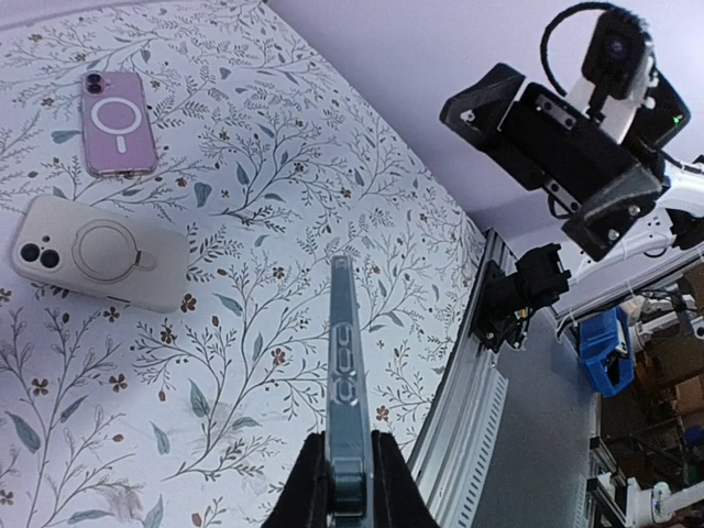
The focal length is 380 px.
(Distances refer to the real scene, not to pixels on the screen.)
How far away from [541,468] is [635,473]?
2.13 metres

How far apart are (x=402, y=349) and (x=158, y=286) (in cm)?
28.2

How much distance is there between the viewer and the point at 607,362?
78.0cm

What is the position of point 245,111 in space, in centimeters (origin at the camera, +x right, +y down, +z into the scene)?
(-13.6, -19.5, 46.0)

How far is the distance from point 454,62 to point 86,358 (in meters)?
0.71

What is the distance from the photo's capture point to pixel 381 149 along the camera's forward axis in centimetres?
63.0

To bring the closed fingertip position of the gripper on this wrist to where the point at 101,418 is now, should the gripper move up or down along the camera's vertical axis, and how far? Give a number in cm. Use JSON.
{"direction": "down", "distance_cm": 6.4}

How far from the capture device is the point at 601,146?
0.19 m

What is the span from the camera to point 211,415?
0.885 feet

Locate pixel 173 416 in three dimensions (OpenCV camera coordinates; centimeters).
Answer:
(-13.5, 12.1, 25.0)

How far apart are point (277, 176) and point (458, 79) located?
423mm

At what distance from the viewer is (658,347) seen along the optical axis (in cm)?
343.7

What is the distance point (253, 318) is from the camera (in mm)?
336

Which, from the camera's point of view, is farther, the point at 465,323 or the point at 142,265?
the point at 465,323

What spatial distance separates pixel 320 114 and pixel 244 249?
0.30 meters

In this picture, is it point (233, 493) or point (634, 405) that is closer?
point (233, 493)

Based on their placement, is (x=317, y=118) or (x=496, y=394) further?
(x=317, y=118)

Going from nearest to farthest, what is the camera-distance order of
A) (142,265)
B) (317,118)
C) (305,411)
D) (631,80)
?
1. (631,80)
2. (142,265)
3. (305,411)
4. (317,118)

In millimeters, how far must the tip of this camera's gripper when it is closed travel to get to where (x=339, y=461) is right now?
22

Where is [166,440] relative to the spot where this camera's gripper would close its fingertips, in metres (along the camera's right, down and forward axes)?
(-0.137, 0.085, 0.144)

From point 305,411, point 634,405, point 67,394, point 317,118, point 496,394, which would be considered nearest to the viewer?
point 67,394

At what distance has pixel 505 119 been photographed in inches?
9.71

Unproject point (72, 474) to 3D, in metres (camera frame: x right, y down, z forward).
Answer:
(-0.191, 0.149, 0.180)

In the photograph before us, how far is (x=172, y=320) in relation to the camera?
0.938 feet

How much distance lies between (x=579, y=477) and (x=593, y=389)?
0.959 feet

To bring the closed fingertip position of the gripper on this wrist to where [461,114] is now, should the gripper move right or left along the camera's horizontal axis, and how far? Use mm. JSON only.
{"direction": "right", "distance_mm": 67}

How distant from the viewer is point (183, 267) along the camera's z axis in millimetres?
303
